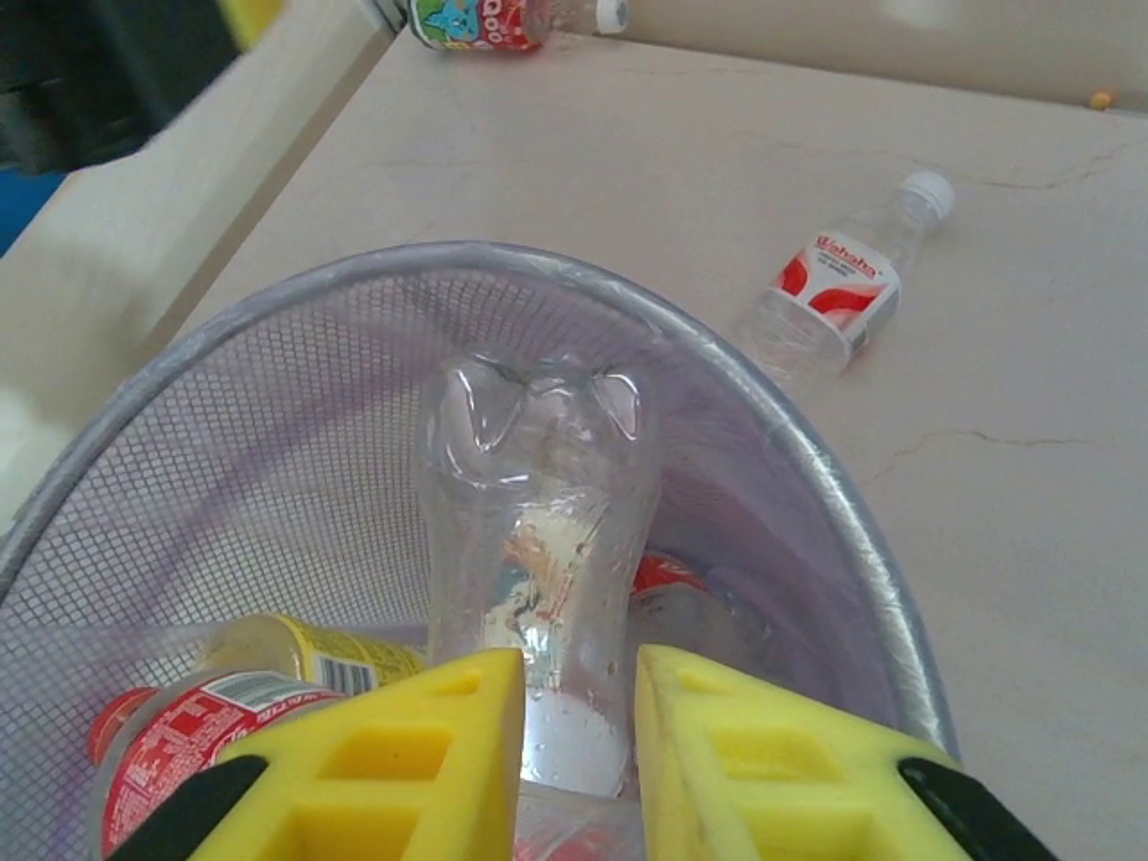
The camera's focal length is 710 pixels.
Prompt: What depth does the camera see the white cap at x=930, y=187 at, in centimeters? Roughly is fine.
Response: 41 centimeters.

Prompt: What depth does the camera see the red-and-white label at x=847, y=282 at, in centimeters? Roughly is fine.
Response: 38 centimeters.

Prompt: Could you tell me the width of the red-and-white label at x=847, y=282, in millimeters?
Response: 60 millimeters.

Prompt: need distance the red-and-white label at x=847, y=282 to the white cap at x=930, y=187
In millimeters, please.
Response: 87 millimeters.

